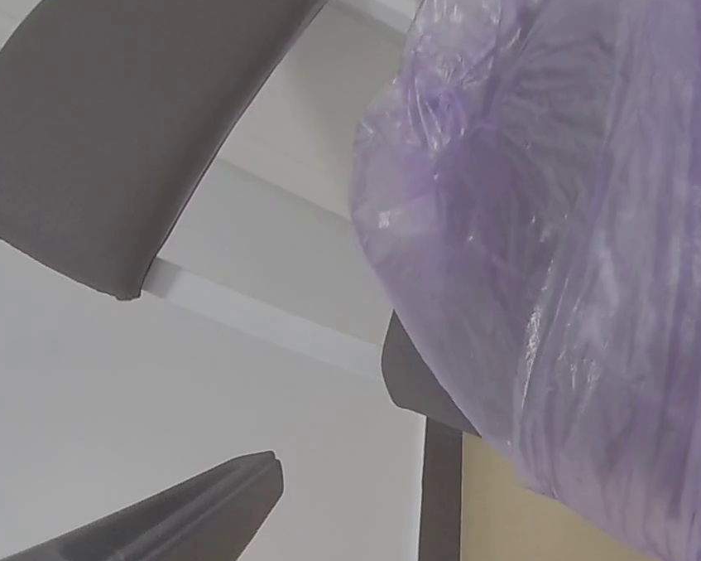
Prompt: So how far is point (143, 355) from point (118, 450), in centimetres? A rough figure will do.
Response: 16 cm

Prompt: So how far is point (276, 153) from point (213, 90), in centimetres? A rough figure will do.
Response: 36 cm

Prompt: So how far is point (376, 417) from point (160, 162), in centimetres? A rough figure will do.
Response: 67 cm

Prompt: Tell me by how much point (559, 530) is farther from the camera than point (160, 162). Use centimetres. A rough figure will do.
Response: 26 cm

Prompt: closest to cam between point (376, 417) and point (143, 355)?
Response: point (143, 355)

